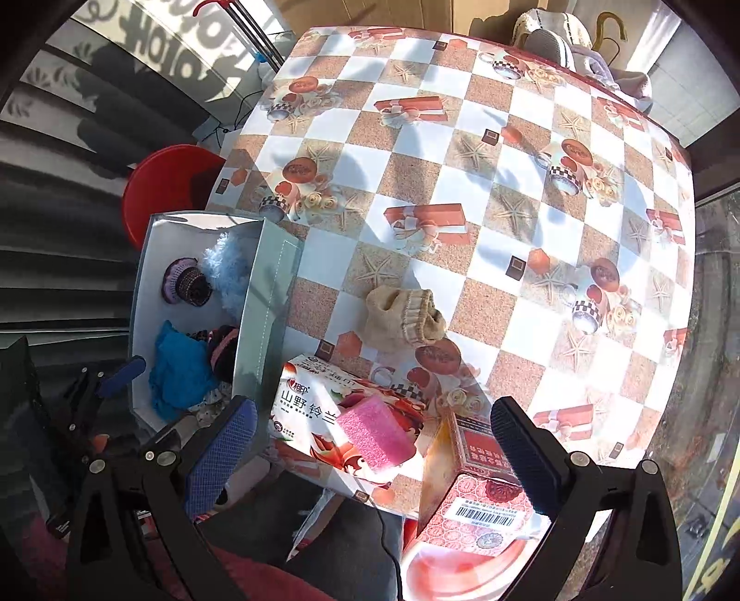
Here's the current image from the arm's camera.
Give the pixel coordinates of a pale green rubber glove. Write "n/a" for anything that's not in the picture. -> n/a
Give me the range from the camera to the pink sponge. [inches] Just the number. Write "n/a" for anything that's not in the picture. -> 9.4
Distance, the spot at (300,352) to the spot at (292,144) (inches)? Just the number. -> 11.4
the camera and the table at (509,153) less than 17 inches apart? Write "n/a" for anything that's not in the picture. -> Yes
